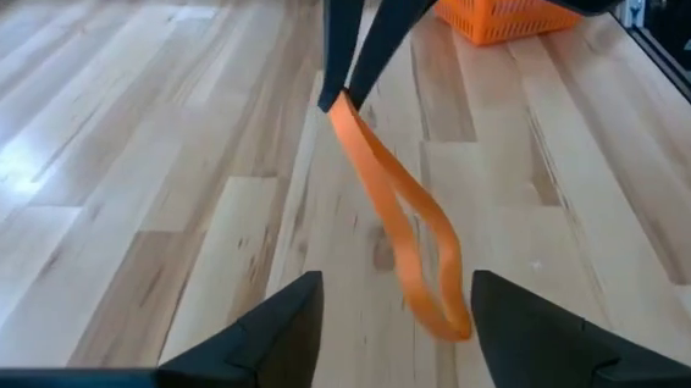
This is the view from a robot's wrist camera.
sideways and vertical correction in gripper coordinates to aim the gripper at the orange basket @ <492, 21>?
right 10.6 cm and up 10.6 cm
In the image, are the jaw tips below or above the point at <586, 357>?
above
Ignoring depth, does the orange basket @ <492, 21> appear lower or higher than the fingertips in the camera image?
higher
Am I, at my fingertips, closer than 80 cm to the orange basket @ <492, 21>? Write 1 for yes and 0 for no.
1
